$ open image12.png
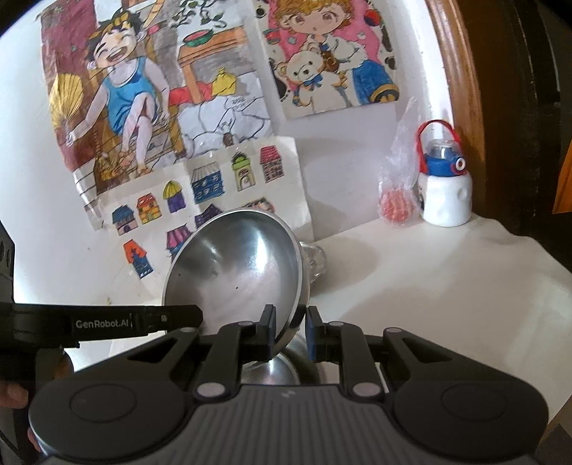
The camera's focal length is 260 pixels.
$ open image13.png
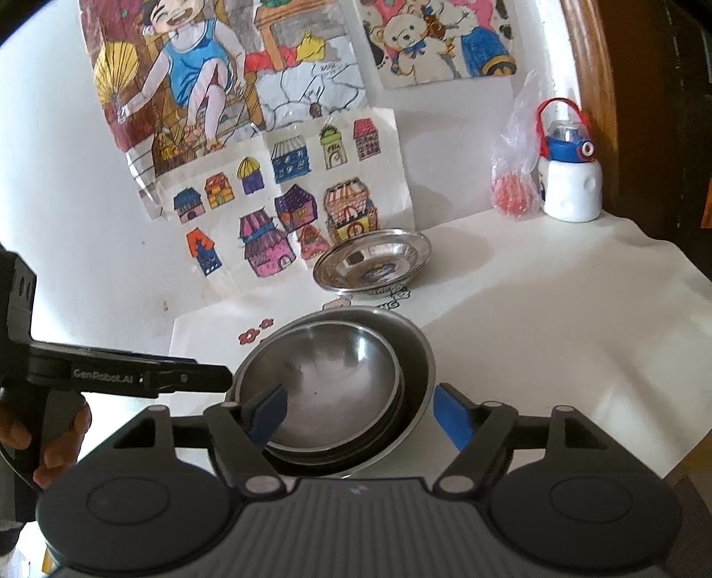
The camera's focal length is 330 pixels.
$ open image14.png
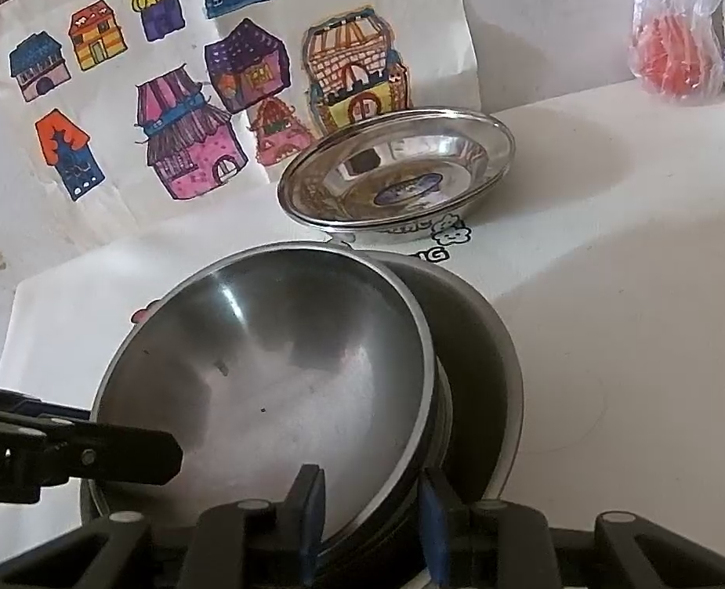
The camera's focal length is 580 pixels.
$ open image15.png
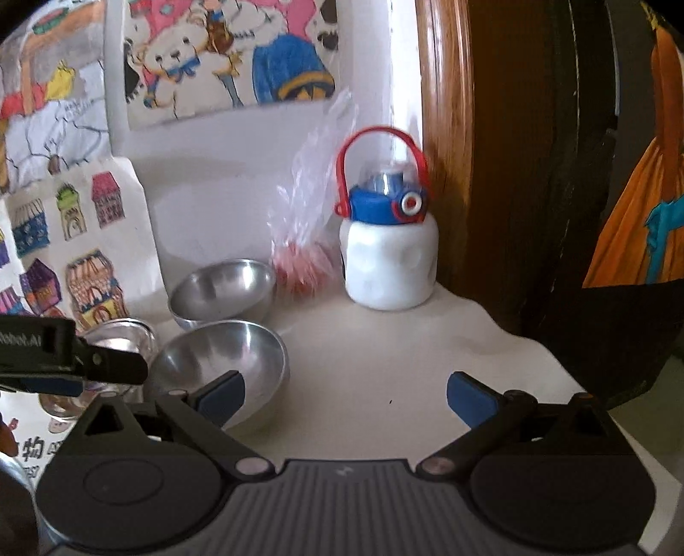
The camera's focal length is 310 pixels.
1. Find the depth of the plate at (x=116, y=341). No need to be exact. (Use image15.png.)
30 cm
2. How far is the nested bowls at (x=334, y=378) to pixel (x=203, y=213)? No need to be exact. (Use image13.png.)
36 cm
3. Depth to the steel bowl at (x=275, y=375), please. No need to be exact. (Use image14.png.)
20 cm
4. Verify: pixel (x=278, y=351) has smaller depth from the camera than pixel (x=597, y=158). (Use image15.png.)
Yes
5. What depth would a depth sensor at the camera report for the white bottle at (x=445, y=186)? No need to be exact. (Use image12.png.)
41 cm
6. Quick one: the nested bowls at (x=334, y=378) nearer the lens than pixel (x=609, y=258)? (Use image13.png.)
Yes
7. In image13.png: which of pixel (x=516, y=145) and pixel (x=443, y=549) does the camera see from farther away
Pixel (x=516, y=145)
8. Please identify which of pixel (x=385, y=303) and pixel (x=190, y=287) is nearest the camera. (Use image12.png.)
Pixel (x=190, y=287)
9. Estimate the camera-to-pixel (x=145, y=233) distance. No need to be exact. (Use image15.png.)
32 cm
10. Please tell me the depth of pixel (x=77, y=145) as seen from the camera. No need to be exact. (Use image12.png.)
32 cm
